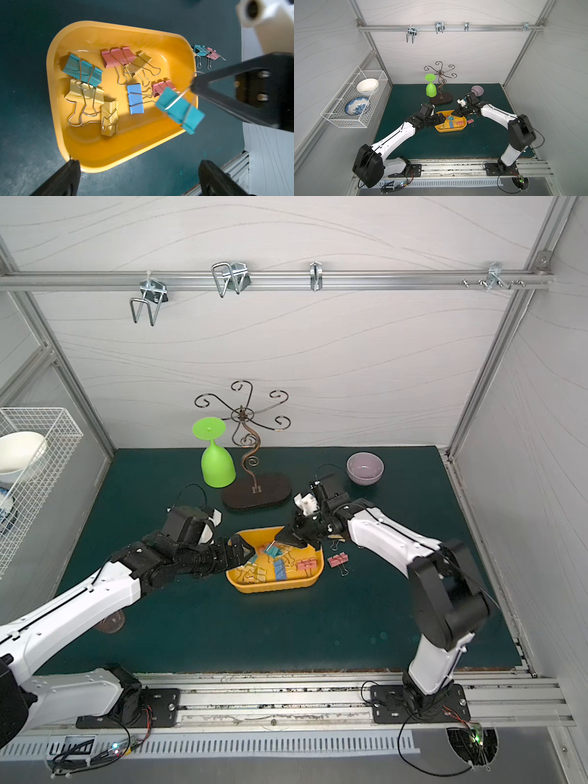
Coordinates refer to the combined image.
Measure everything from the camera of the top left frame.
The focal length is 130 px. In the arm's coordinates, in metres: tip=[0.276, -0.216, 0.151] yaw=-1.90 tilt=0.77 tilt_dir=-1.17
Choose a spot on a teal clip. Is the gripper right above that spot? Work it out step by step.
Teal clip: at (179, 108)
Going straight down, the gripper lands at: (87, 128)
Gap right in the picture ≈ 0.057 m
Gap up in the picture ≈ 0.035 m
Picture right, in the arm's axes = (cos(yaw), sin(yaw)) = (cos(-1.90), sin(-1.90)) = (-0.323, -0.946)
Picture up, in the arm's axes = (-sin(yaw), cos(yaw)) = (0.946, -0.323)
Move = gap right × picture right + gap up × picture up = 0.057 × (-0.323, -0.946) + 0.035 × (0.946, -0.323) = (0.015, -0.065) m
Target = tip + move = (0.276, -0.216) + (0.015, -0.065) = (0.291, -0.281) m
Length of the move = √(0.015² + (-0.065)²) = 0.067 m
Lined up (within 0.02 m)? 0.067 ≥ 0.02, so no
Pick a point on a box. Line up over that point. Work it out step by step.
Box: at (78, 141)
Going straight down, the gripper lands at: (87, 128)
Gap right in the picture ≈ -0.014 m
Gap up in the picture ≈ -0.015 m
Picture right, in the arm's axes = (cos(yaw), sin(yaw)) = (cos(-1.90), sin(-1.90)) = (-0.323, -0.946)
Picture up, in the arm's axes = (-sin(yaw), cos(yaw)) = (0.946, -0.323)
Move = gap right × picture right + gap up × picture up = -0.014 × (-0.323, -0.946) + (-0.015) × (0.946, -0.323) = (-0.010, 0.018) m
Target = tip + move = (0.276, -0.216) + (-0.010, 0.018) = (0.266, -0.198) m
Length of the move = √((-0.010)² + 0.018²) = 0.021 m
Lined up before the move (within 0.02 m)? 0.021 ≥ 0.02, so no
